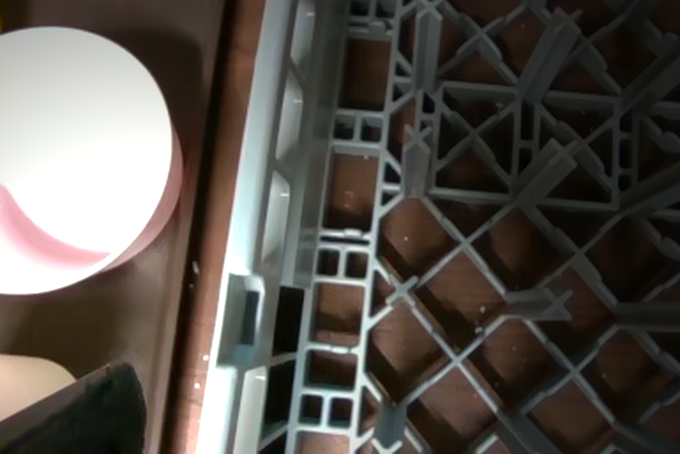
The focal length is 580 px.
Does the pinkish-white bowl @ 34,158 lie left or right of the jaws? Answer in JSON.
{"result": "left"}
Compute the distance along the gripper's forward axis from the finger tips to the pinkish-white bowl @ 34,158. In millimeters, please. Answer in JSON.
{"result_mm": 197}
